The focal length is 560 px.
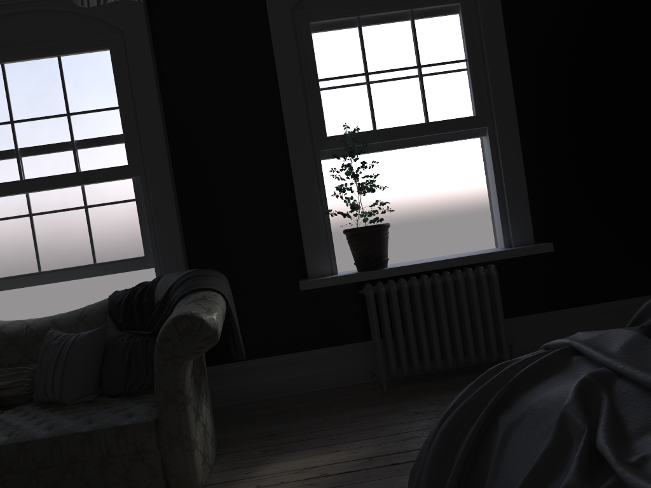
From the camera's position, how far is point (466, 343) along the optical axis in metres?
4.37

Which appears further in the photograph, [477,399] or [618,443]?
[477,399]

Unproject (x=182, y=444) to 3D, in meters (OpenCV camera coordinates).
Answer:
(-0.73, 0.96, 2.87)

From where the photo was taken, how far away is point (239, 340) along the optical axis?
10.7 feet

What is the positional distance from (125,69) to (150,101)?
0.32 meters

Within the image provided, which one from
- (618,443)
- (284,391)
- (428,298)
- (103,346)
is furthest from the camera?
(284,391)

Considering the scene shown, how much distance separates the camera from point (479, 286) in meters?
4.37

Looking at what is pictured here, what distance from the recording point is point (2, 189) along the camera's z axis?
4315mm

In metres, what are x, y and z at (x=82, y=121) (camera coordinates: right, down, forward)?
(-1.88, -1.04, 4.36)

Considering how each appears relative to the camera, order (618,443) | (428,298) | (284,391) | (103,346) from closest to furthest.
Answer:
(618,443), (103,346), (428,298), (284,391)

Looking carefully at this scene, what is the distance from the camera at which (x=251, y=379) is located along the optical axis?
4542 millimetres

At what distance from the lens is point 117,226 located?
4.45 meters

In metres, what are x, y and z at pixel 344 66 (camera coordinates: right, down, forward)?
(0.15, -1.50, 4.47)

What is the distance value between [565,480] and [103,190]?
13.2 feet

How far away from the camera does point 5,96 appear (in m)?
4.33

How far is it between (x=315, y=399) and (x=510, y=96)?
2.84 meters

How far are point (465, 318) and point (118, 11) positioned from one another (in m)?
3.53

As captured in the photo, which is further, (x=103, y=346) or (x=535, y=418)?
(x=103, y=346)

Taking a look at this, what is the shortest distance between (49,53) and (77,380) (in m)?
2.55

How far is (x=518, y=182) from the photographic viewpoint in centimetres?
451

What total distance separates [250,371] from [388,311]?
1231mm

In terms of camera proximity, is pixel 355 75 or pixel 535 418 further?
pixel 355 75

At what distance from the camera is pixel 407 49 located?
177 inches
